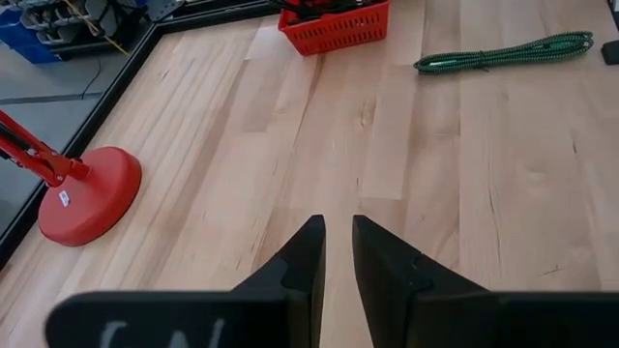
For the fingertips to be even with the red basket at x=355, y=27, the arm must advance 14.3 in.
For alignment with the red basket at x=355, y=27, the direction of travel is right.
